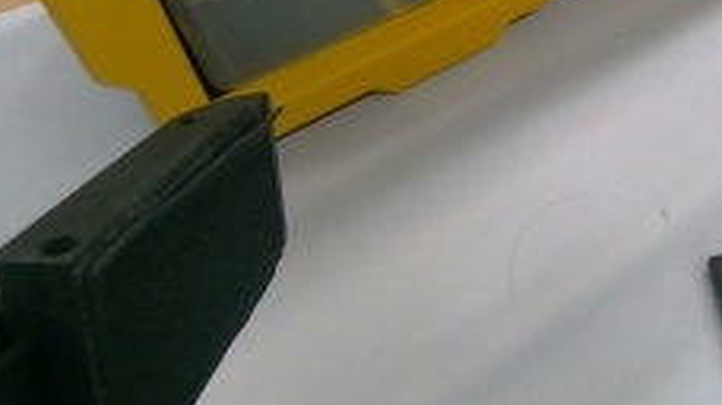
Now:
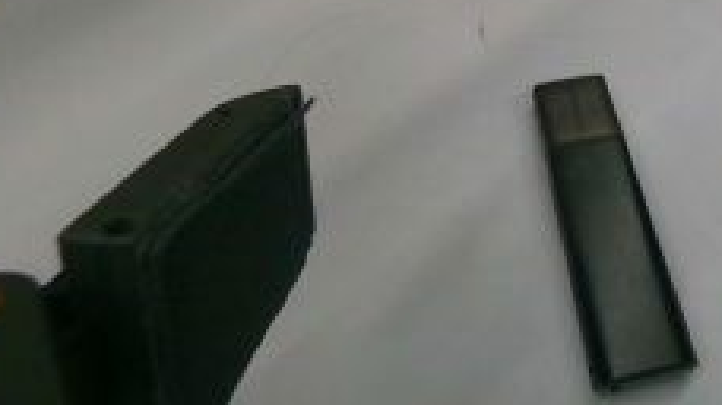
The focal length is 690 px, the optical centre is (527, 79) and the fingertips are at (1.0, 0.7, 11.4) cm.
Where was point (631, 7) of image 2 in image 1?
out of view
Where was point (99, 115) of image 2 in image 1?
[404, 259]
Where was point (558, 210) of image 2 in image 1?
out of view
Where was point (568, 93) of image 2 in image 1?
out of view
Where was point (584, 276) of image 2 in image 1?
out of view
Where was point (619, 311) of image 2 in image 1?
out of view
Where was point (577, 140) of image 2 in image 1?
out of view
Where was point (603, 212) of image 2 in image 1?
out of view
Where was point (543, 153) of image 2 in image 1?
[718, 305]
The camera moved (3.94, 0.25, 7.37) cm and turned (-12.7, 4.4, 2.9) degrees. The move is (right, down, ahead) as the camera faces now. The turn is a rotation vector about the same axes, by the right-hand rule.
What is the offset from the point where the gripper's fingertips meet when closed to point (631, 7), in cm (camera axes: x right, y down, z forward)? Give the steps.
In image 1: out of view, so can't triangulate
Depth ≈ 16.6 cm
Right of the camera = (x − centre x) × depth / focal length = (631 − 527) × 16.6 / 690 = 2.5 cm
Down from the camera = (y − centre y) × depth / focal length = (7 − 79) × 16.6 / 690 = -1.7 cm
From the fingertips = (right, down, depth) − fingertips = (2.5, -1.7, 16.6) − (1.0, 0.7, 11.4) = (1.5, -2.4, 5.2) cm
Would the fingertips close on that exact spot? no
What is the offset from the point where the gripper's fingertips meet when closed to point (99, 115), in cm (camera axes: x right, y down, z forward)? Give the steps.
In image 1: (404, 259)
Lens distortion: small
Corrected for the turn = (404, 259) rotated by (12.7, -4.4, -2.9) degrees = (359, 111)
Parallax in x = 359 − 99 = 260 px
Pixels from centre = 359 − 527 = -168 px
Depth = (focal length × move right − pixels from centre × move ahead) / parallax = (690 × 3.94 − (-168) × 7.37) / 260 = (2718.6 − (-1238.16)) / 260 = 3956.76 / 260 = 15.2 cm
Right of the camera = (x − centre x) × depth / focal length = (99 − 527) × 15.2 / 690 = -9.4 cm
Down from the camera = (y − centre y) × depth / focal length = (115 − 79) × 15.2 / 690 = 0.8 cm
From the fingertips = (right, down, depth) − fingertips = (-9.4, 0.8, 15.2) − (1.0, 0.7, 11.4) = (-10.4, 0.1, 3.8) cm
Would the fingertips close on that exact spot? no
